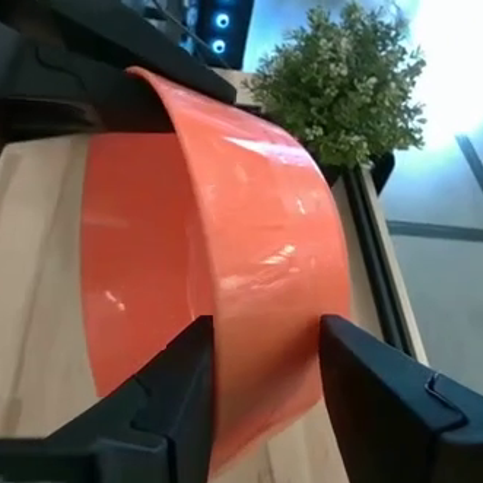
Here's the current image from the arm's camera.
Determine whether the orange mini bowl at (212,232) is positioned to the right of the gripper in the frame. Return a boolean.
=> False
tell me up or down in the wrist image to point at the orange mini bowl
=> Up.
